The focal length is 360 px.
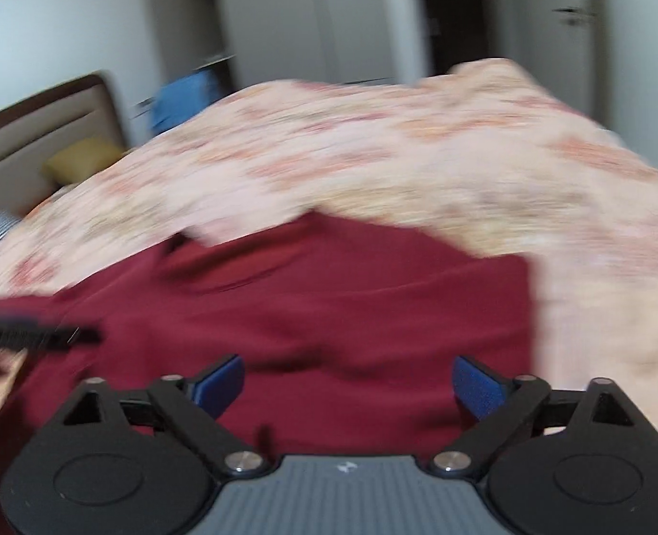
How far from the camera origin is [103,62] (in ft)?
5.919

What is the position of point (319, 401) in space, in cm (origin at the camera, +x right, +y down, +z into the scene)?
(-0.5, 7.0, 17.7)

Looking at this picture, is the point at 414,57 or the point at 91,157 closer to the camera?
the point at 91,157

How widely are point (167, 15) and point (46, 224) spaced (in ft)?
8.625

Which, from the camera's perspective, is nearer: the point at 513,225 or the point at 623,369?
the point at 623,369

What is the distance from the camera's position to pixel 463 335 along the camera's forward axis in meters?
0.191

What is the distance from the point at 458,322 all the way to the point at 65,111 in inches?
86.00

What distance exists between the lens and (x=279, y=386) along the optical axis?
193 mm

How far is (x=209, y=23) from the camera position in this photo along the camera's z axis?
2.721 metres

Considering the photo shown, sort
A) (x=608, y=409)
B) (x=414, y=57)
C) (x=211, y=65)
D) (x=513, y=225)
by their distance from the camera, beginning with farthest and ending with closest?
(x=211, y=65) > (x=414, y=57) > (x=513, y=225) > (x=608, y=409)

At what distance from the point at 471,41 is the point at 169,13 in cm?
311.0

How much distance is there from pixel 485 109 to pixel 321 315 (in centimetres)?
62.7

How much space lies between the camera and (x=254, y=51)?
7.957ft

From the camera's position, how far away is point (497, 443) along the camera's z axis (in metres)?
0.058

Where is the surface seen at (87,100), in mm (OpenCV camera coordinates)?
(-1445, -984, 1569)

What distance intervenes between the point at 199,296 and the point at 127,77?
104.43 inches

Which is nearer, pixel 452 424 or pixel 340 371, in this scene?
pixel 452 424

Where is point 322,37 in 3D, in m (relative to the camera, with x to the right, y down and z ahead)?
(-0.070, -1.719, 2.258)

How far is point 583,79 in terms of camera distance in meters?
1.325

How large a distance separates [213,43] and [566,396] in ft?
12.237

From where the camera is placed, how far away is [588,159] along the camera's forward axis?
38.4 centimetres

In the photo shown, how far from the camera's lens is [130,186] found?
760mm

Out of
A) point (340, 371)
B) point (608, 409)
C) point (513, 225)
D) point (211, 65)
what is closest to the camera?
point (608, 409)
